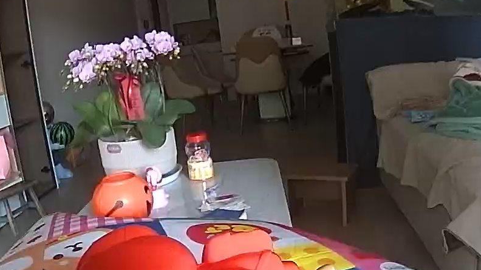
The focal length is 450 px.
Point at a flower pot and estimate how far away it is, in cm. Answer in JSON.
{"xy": [121, 156], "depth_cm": 138.5}
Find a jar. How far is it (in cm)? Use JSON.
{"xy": [198, 145], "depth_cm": 142.0}
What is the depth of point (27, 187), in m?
2.524
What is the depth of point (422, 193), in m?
1.376
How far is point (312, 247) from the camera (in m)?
0.594
